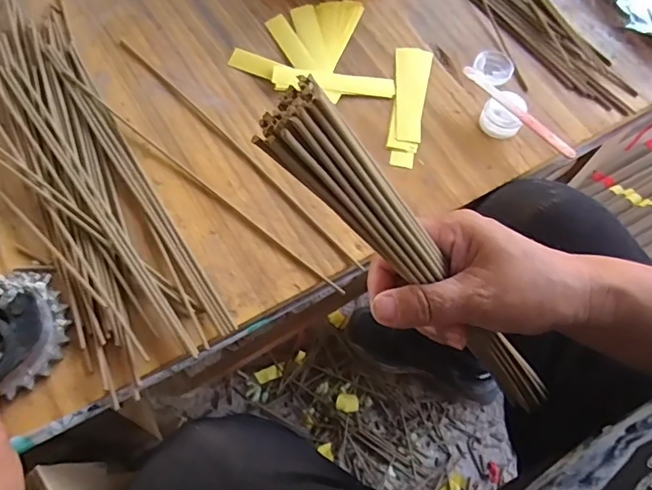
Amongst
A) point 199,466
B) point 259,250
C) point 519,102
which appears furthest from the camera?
point 519,102

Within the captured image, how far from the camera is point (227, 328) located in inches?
14.62

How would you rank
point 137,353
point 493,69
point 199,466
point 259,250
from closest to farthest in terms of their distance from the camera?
point 199,466 < point 137,353 < point 259,250 < point 493,69

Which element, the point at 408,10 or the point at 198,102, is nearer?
the point at 198,102

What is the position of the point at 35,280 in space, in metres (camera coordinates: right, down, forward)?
(-0.214, 0.026, 0.371)

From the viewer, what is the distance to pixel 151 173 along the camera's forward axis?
0.422m

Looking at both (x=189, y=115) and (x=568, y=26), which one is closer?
(x=189, y=115)

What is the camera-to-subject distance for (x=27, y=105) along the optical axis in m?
0.430

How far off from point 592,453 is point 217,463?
217 millimetres

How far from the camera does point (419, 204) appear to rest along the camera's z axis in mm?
425

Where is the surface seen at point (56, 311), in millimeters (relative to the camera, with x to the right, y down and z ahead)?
(-193, 48, 362)

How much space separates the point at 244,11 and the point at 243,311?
1.030 feet

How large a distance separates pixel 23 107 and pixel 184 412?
492 millimetres

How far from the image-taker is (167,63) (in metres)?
0.474

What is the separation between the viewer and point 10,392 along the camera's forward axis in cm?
33.8

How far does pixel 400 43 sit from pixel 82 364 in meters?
0.403

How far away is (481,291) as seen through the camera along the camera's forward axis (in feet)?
0.824

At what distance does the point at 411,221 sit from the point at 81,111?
1.086ft

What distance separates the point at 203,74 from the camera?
471 mm

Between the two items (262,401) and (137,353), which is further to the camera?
(262,401)

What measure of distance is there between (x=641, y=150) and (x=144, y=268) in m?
0.952

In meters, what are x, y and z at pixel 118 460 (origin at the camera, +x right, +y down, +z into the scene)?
(-0.283, 0.293, 0.689)

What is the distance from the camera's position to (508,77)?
0.488 meters
